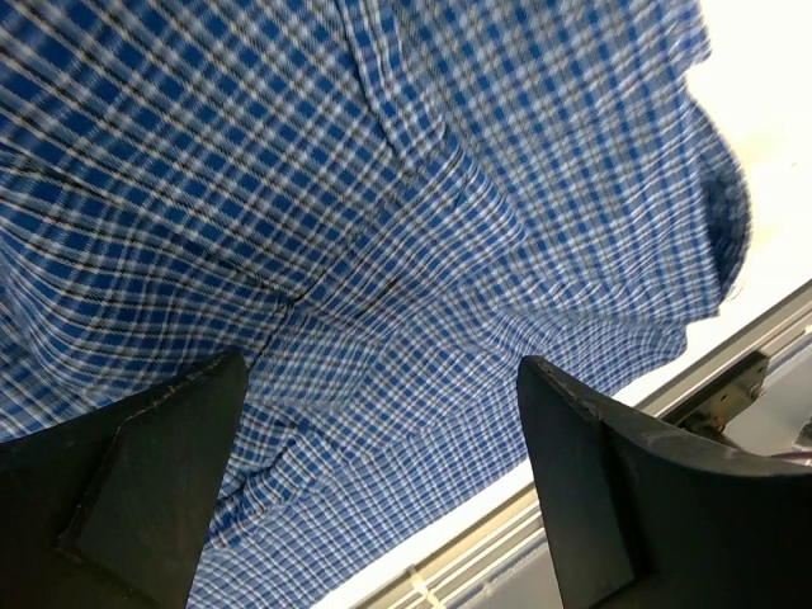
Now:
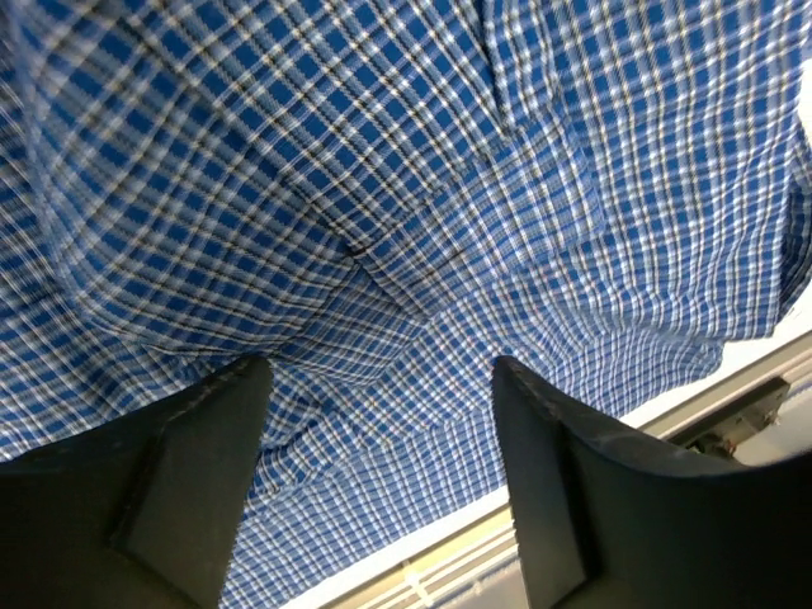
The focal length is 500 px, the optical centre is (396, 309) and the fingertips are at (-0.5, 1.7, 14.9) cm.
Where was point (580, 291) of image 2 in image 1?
[523, 294]
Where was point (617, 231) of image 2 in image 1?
[546, 237]
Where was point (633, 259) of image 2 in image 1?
[567, 260]
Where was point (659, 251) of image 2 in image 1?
[590, 251]
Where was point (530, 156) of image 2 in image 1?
[436, 190]
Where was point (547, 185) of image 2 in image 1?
[460, 211]
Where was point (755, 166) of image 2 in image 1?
[660, 167]
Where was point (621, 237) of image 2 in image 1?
[551, 242]
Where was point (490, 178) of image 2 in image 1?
[404, 215]
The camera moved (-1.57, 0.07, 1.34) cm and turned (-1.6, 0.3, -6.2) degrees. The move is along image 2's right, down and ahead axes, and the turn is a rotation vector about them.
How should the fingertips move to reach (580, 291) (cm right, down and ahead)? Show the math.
Match in image 1: (523, 294)
Lens distortion: small
Corrected for the turn = (523, 294) rotated by (1.6, -0.3, 6.2) degrees = (522, 294)
Parallax in x = 522 - 580 = -58 px
Pixels from centre = 522 - 396 = 126 px
Depth = (focal length * move right - pixels from centre * move ahead) / parallax = (500 * (-1.57) - 126 * 1.34) / (-58) = (-785 - 168.84) / (-58) = -953.84 / (-58) = 16.4 cm
Right of the camera = (x - centre x) * depth / focal length = (580 - 396) * 16.4 / 500 = 6.0 cm
Down from the camera = (y - centre y) * depth / focal length = (291 - 309) * 16.4 / 500 = -0.6 cm
From the fingertips = (right, down, depth) - fingertips = (6.0, -0.6, 16.4) - (-0.5, 1.7, 14.9) = (6.5, -2.3, 1.5) cm
Between the fingers? no
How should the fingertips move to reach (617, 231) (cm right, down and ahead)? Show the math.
Match in image 1: (546, 237)
Lens distortion: small
Corrected for the turn = (546, 237) rotated by (1.6, -0.3, 6.2) degrees = (551, 239)
Parallax in x = 551 - 617 = -66 px
Pixels from centre = 551 - 396 = 155 px
Depth = (focal length * move right - pixels from centre * move ahead) / parallax = (500 * (-1.57) - 155 * 1.34) / (-66) = (-785 - 207.7) / (-66) = -992.7 / (-66) = 15.0 cm
Right of the camera = (x - centre x) * depth / focal length = (617 - 396) * 15.0 / 500 = 6.6 cm
Down from the camera = (y - centre y) * depth / focal length = (231 - 309) * 15.0 / 500 = -2.3 cm
From the fingertips = (right, down, depth) - fingertips = (6.6, -2.3, 15.0) - (-0.5, 1.7, 14.9) = (7.1, -4.0, 0.1) cm
Between the fingers? no
